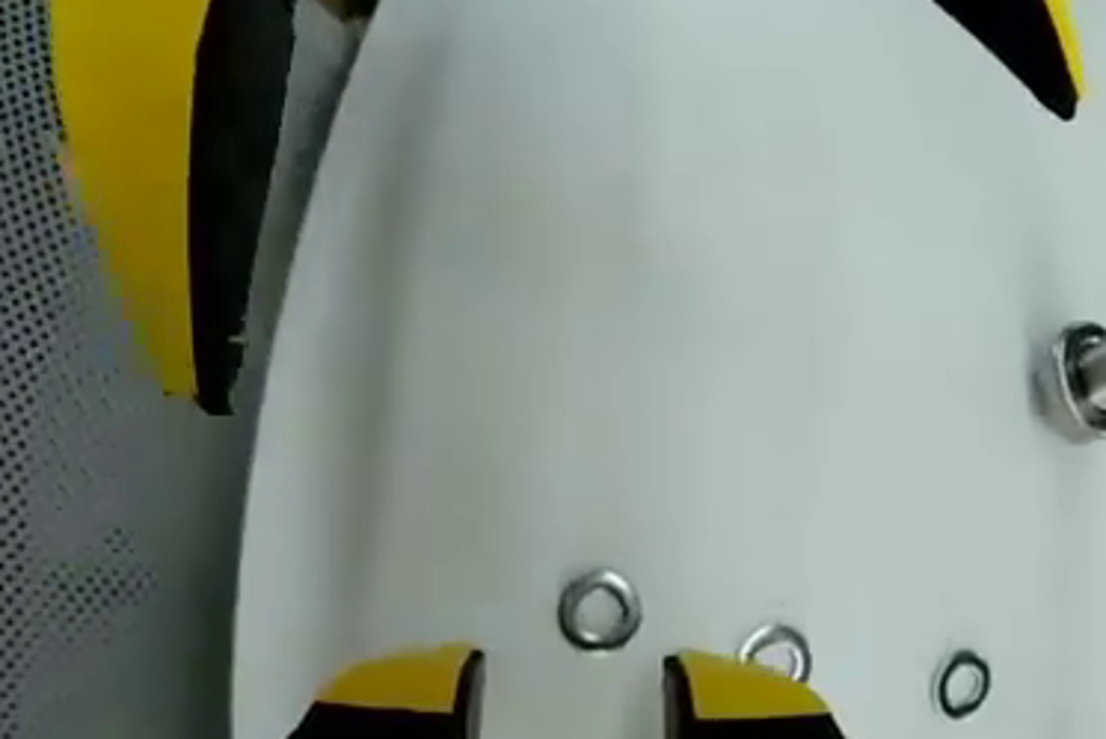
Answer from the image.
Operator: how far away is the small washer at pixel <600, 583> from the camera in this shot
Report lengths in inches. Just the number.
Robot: 5.5
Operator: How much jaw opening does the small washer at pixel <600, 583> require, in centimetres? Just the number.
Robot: 1.9
